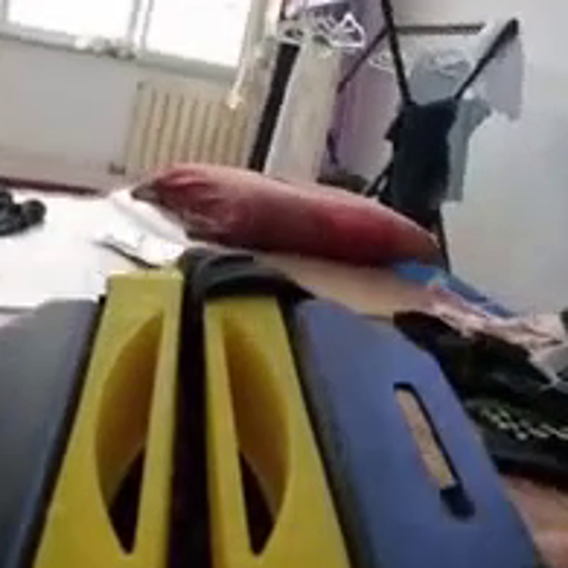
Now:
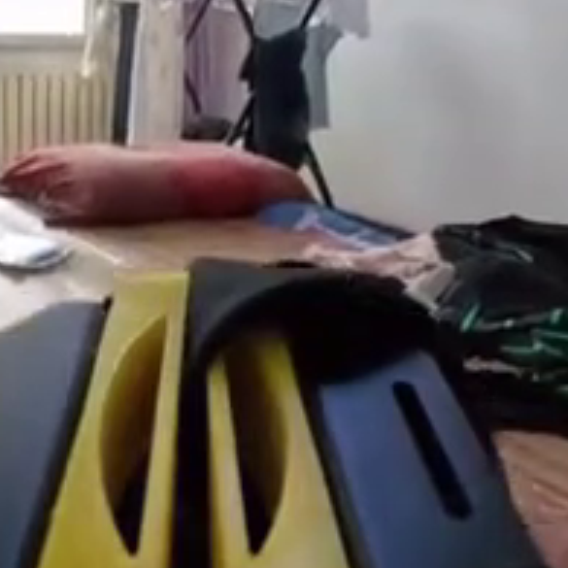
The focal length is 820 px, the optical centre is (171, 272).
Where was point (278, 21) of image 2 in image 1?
[433, 89]
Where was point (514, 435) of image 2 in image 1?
out of view
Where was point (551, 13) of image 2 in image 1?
out of view
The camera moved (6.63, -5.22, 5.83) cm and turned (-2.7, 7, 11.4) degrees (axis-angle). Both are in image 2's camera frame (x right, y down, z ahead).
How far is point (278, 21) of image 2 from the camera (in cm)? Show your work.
In image 1: (433, 89)
Lens distortion: too large to triangulate
Estimated depth ≈ 356.6 cm
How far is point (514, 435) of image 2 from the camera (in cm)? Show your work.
In image 1: out of view, so can't triangulate
Estimated depth ≈ 97.7 cm
